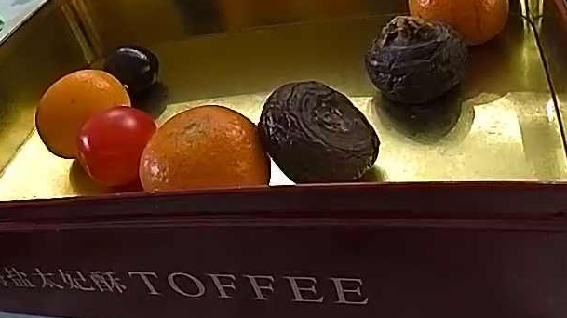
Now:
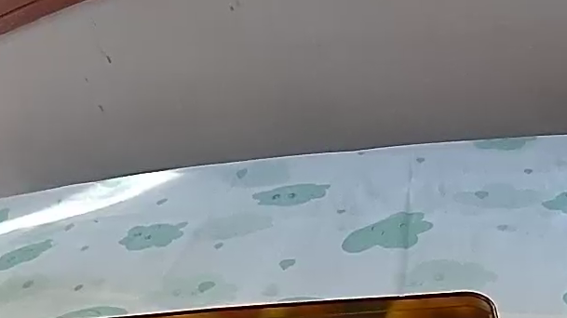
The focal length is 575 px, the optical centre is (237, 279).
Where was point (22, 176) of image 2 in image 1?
out of view
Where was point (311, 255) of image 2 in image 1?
out of view
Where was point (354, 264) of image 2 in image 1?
out of view
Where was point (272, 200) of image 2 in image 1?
out of view
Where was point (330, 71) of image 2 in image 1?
out of view
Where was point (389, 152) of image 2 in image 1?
out of view
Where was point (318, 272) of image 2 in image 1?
out of view
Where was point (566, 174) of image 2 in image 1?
out of view
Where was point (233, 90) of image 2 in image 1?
out of view
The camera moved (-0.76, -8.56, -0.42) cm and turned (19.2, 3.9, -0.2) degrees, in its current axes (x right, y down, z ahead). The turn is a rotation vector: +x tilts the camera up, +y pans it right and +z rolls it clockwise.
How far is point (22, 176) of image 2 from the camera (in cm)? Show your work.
Same point in image 1: out of view, so can't triangulate
Depth: about 88.1 cm
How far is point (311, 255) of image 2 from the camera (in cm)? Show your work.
Same point in image 1: out of view, so can't triangulate
Depth: about 39.7 cm
